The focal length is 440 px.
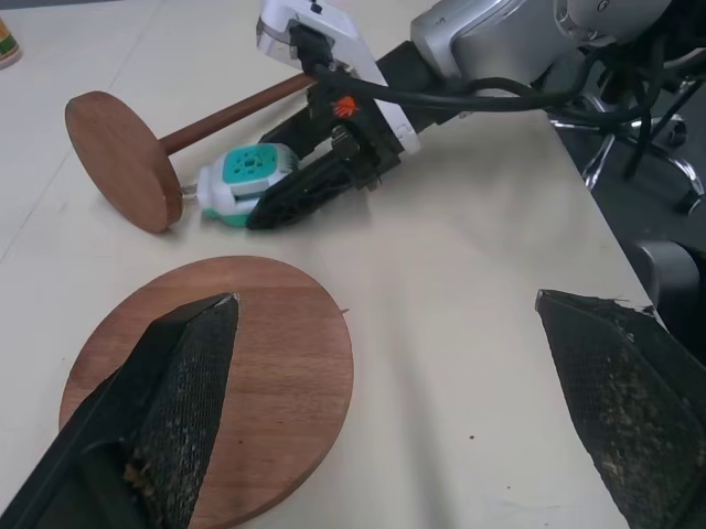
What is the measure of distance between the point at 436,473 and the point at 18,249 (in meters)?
0.30

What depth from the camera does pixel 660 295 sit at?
34.2 cm

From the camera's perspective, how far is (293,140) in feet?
0.97

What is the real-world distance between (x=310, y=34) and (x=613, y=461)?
192mm

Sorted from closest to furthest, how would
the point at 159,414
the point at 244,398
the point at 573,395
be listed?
the point at 159,414, the point at 573,395, the point at 244,398

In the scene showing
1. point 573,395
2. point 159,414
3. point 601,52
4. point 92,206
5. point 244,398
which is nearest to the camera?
point 159,414

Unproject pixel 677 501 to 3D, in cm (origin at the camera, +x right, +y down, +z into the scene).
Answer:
(4.5, 3.3, 6.0)

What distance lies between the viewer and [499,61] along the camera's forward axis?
0.741 ft

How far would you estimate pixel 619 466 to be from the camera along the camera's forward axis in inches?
2.84

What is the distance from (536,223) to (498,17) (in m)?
0.12

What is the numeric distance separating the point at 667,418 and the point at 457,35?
0.21 m

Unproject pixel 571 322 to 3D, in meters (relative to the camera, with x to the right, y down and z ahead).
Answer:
(0.044, 0.011, 0.087)

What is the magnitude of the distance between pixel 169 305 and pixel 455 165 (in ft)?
0.68

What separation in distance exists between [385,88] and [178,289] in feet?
0.50

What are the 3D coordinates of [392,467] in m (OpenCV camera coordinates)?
(0.016, 0.085, 0.184)

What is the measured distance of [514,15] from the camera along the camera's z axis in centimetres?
21.3

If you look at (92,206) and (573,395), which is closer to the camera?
(573,395)

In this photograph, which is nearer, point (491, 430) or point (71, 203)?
point (491, 430)

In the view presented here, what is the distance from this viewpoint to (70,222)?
306 millimetres

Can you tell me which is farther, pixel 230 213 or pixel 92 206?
pixel 92 206

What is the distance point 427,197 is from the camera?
28.9 cm

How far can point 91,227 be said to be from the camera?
29.9cm

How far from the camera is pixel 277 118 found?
0.36 m
